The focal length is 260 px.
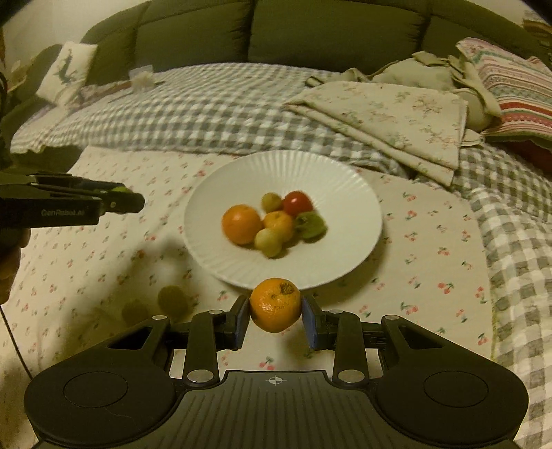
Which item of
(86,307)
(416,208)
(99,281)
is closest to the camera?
(86,307)

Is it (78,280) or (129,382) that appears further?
(78,280)

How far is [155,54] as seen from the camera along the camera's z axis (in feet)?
2.591

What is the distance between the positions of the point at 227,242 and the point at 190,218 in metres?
0.049

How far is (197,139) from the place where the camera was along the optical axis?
0.404 metres

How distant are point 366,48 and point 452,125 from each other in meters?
0.436

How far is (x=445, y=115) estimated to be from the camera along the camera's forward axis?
1.152ft

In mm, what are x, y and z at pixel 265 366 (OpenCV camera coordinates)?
(-10, 106, 195)

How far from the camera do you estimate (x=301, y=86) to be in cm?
52.2

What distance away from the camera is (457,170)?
1.019 feet

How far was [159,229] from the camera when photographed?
0.303 metres

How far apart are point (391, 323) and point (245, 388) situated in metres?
0.058

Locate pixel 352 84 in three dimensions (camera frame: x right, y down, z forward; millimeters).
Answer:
(162, -330, 465)

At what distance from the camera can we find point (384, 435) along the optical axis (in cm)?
3.6

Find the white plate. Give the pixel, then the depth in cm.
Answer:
(345, 193), 29.1 cm

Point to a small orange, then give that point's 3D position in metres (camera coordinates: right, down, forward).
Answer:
(275, 305), at (-0.001, 0.033, 0.126)

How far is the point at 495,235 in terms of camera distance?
222mm

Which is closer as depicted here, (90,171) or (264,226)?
(264,226)

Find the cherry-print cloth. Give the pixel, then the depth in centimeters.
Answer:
[432, 259], 24.0 centimeters

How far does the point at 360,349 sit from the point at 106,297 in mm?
278
